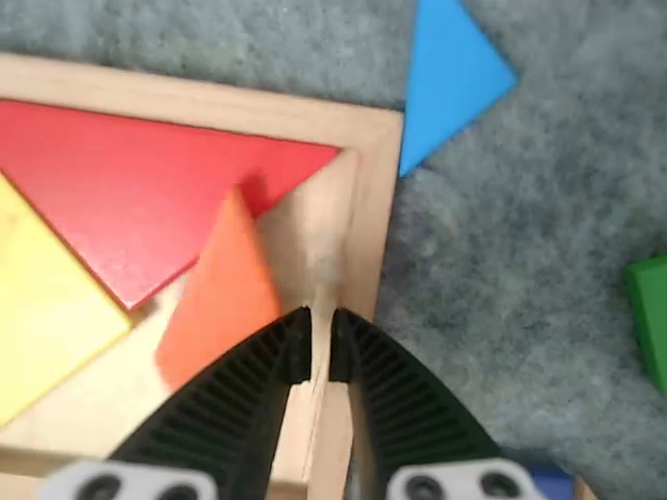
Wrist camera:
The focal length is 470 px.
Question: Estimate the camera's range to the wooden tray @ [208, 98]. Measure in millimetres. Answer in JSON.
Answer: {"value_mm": 113}

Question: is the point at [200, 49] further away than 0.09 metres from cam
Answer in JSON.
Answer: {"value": true}

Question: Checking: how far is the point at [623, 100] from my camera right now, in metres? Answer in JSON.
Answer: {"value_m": 0.117}

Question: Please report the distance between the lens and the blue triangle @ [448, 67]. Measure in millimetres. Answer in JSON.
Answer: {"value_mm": 110}

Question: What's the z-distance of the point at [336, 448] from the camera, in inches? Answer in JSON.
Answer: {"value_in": 5.2}

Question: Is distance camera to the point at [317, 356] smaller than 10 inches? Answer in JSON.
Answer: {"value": true}

